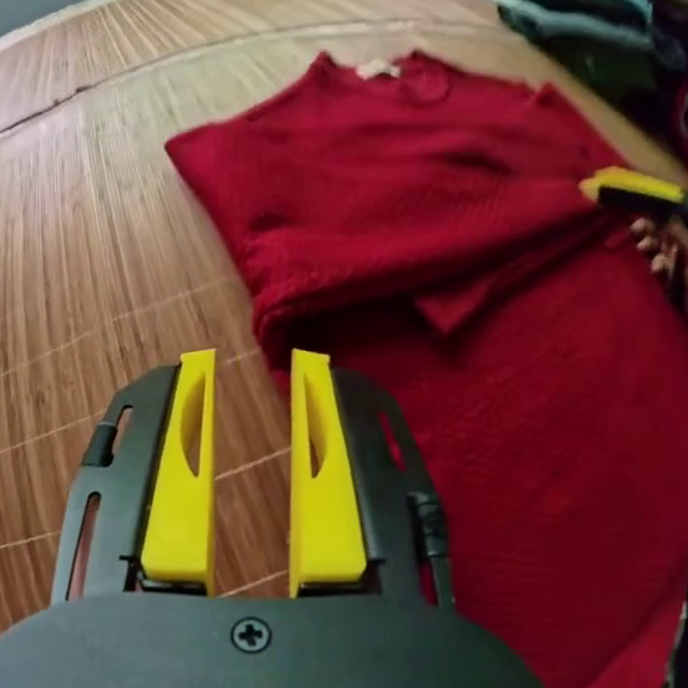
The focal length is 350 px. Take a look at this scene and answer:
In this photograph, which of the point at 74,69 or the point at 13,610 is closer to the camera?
the point at 13,610

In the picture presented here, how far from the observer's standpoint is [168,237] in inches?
9.77

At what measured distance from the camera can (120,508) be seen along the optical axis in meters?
0.059

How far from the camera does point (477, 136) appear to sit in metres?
0.318

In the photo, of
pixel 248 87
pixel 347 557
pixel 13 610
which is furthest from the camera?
pixel 248 87

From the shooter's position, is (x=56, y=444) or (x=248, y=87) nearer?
(x=56, y=444)

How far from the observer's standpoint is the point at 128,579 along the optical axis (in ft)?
0.159

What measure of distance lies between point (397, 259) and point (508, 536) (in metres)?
0.195

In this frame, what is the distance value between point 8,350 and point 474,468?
35.3 cm

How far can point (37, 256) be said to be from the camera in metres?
0.221

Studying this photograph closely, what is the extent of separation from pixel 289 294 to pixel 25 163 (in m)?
0.377

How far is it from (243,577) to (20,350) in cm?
23.5

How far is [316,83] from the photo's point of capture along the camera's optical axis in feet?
1.093

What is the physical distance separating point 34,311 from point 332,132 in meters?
0.307

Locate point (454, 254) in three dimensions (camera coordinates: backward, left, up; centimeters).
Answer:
(-24.5, -8.0, 6.3)

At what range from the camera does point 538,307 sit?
0.266 meters

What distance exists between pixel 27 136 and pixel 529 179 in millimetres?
589

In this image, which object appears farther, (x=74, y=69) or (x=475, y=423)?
(x=74, y=69)

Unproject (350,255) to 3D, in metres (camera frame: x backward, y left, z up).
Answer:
(-0.235, -0.006, 0.059)

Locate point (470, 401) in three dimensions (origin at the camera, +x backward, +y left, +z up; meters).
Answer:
(-0.230, -0.086, -0.037)

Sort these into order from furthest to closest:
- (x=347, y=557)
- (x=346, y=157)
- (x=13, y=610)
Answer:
(x=346, y=157), (x=13, y=610), (x=347, y=557)

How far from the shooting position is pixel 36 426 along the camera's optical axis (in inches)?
6.80

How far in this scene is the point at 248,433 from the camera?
0.672ft
